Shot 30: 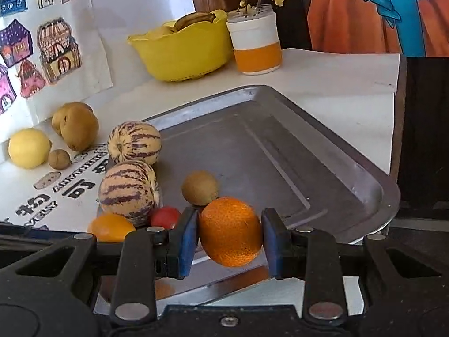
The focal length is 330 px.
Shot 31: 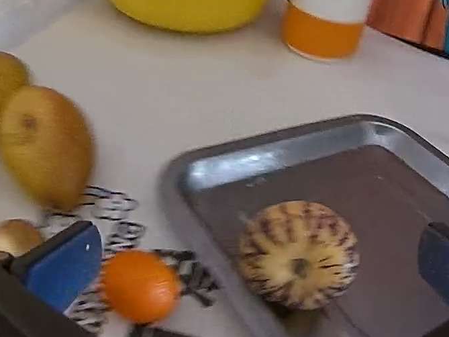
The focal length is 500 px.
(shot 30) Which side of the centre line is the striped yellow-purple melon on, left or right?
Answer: left
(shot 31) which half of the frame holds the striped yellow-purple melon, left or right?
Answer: right
